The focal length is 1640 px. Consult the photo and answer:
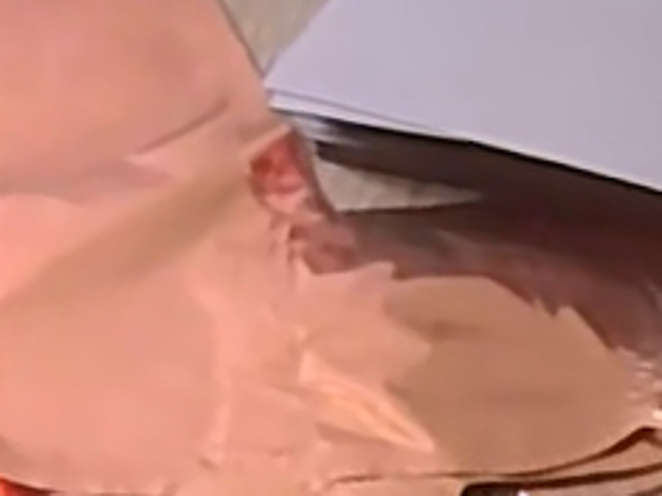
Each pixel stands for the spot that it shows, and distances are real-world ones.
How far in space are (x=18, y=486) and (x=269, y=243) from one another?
0.129m

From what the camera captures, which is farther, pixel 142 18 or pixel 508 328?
pixel 142 18

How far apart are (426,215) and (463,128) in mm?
36

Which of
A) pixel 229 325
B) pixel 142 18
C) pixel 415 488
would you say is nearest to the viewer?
pixel 415 488

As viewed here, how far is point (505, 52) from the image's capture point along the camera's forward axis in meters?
0.628

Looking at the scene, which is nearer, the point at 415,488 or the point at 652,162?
the point at 415,488

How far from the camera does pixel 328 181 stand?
2.056ft

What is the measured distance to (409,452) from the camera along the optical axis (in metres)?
0.529

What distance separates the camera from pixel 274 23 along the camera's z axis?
0.713 m

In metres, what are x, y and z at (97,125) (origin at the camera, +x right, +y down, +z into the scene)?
(-0.090, -0.048, 0.655)

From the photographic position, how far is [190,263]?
602mm

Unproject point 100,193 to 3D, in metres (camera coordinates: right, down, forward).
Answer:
(-0.086, -0.021, 0.632)

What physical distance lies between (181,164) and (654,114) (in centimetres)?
18.2

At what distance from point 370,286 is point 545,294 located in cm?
6.2

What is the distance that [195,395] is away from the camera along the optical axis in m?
0.553

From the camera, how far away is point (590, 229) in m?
0.596

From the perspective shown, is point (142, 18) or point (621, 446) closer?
point (621, 446)

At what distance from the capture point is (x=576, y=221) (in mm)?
600

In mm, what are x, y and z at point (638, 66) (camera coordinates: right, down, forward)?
(117, -70, 621)

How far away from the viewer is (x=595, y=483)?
518mm

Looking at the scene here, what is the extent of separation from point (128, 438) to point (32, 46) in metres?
0.213

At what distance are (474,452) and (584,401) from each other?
0.042m

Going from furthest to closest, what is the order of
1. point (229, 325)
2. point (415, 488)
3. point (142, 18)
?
point (142, 18) → point (229, 325) → point (415, 488)
